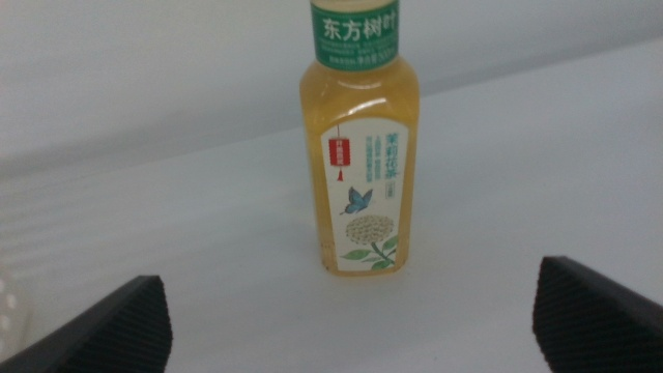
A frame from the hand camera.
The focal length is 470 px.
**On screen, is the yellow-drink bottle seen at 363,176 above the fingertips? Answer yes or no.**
Yes.

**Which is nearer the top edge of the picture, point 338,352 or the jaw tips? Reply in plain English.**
The jaw tips are closer to the top edge than point 338,352.

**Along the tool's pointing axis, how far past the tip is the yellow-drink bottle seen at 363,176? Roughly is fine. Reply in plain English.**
Close to 5 inches.

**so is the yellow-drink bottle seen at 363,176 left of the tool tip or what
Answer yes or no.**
No.

